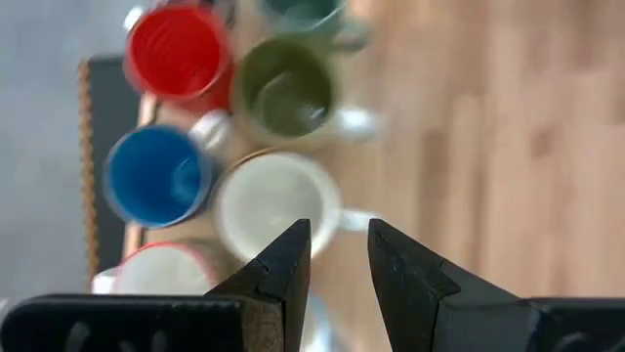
### The cream mug at 273,200 to the spot at pixel 361,225, how far? In mm, please. It may not be in the frame, in which case answer "n/a".
122 millimetres

